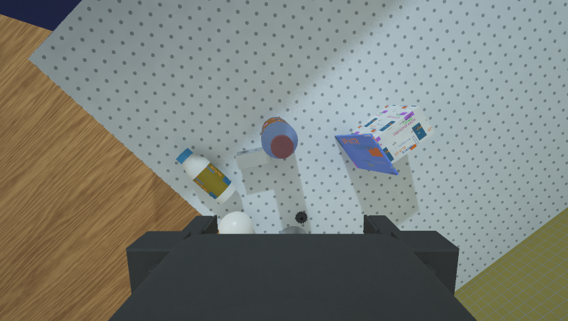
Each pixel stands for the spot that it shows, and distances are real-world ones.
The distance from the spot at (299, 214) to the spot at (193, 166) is 23 cm.
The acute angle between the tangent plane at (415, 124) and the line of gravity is 90°.
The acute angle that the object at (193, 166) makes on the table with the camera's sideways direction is 46°.
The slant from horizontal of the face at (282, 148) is 0°.
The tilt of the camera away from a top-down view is 14°.
